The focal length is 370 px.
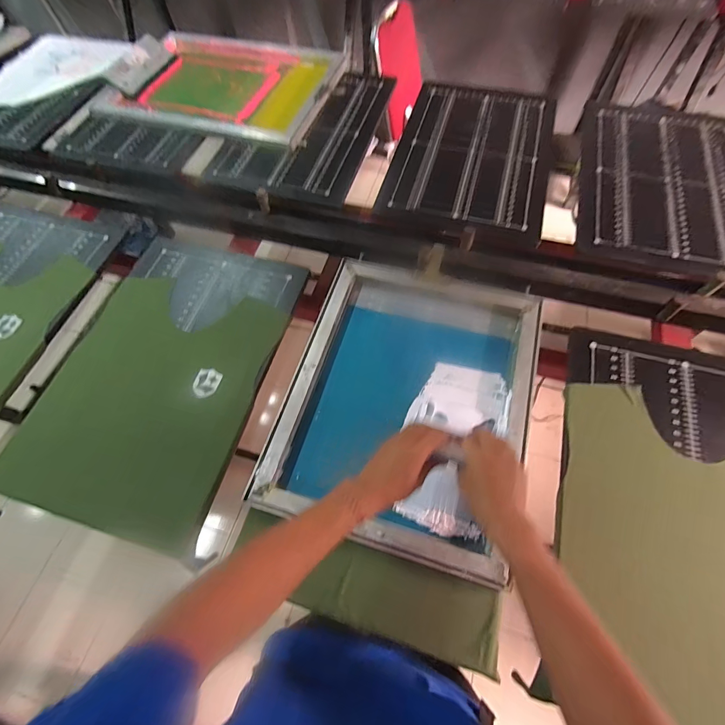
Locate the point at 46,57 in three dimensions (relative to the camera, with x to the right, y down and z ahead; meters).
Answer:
(-1.020, -0.984, 1.178)

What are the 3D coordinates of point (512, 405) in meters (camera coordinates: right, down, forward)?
(0.260, 0.075, 0.633)

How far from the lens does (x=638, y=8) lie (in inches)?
57.48

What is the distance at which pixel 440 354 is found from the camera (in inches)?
28.16

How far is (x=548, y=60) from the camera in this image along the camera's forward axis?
6.085 feet

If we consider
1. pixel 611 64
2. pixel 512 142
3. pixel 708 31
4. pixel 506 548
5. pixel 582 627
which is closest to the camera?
pixel 582 627

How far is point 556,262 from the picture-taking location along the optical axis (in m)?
0.760

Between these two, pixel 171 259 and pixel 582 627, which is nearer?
pixel 582 627

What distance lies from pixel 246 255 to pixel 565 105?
2.027m

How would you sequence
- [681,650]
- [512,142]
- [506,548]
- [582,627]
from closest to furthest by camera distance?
1. [582,627]
2. [506,548]
3. [681,650]
4. [512,142]

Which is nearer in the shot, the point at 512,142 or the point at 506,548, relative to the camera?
the point at 506,548

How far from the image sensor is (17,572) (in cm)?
123.3

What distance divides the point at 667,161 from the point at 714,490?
78.1 centimetres

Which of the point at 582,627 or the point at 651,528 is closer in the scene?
the point at 582,627

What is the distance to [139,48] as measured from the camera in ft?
3.620

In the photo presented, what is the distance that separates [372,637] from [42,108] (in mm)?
1585

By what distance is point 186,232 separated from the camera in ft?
2.782

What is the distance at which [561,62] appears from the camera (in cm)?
182.6

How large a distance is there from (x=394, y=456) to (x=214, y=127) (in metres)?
1.067

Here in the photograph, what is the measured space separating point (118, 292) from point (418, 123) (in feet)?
2.896

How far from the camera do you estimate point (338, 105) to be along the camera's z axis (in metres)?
1.028

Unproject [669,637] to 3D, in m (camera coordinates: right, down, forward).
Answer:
(0.467, 0.420, 0.557)

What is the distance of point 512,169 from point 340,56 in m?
0.669
